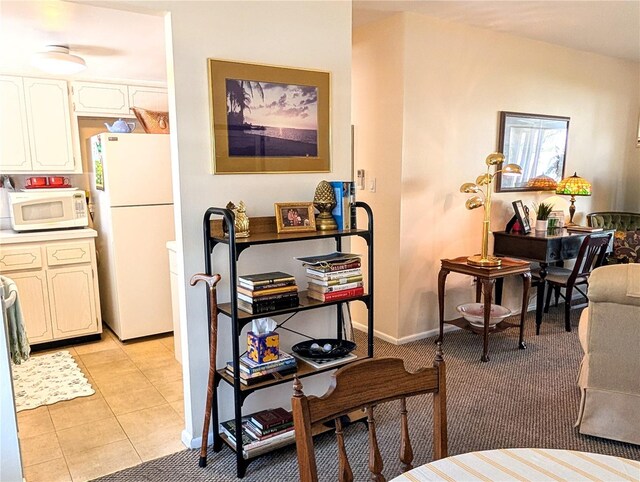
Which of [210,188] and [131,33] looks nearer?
[210,188]

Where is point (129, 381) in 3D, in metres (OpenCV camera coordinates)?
(-1.31, 0.97, 3.26)

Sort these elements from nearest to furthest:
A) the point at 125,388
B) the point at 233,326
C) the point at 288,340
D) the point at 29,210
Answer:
the point at 233,326, the point at 288,340, the point at 125,388, the point at 29,210

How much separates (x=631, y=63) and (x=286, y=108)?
4.52m

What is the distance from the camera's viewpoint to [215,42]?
88.7 inches

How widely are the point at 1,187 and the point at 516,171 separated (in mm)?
4313

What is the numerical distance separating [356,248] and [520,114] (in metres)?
1.87

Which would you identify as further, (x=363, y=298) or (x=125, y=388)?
(x=125, y=388)

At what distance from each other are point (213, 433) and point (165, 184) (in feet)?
7.49

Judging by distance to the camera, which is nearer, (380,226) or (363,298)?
(363,298)

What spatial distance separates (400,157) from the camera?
3592 mm

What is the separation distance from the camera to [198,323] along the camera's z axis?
238 cm

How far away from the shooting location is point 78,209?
13.1ft

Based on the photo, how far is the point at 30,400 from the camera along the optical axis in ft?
9.79

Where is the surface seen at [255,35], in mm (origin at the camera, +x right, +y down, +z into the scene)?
(-321, -1024, 2354)

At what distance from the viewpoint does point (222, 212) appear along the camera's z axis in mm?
2096

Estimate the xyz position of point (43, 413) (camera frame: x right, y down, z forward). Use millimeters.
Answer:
(-1652, 1030, 2822)

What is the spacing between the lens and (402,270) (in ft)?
12.3

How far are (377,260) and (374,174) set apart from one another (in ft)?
2.31

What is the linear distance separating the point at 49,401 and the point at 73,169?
2.11 m

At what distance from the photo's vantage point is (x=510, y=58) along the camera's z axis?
13.3 feet

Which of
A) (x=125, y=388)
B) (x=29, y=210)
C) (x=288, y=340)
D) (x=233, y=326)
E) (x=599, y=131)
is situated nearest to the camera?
(x=233, y=326)

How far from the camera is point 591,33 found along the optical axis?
396cm
